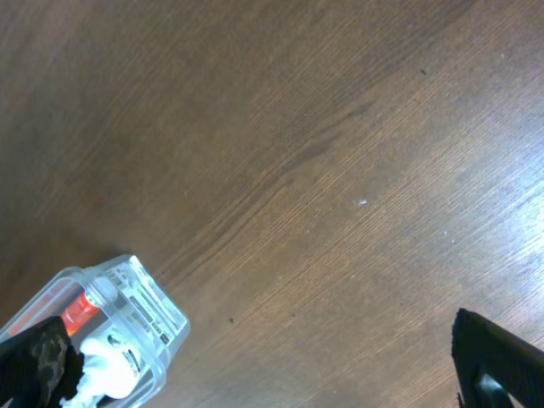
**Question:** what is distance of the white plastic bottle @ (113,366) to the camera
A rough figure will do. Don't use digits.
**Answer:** thirty centimetres

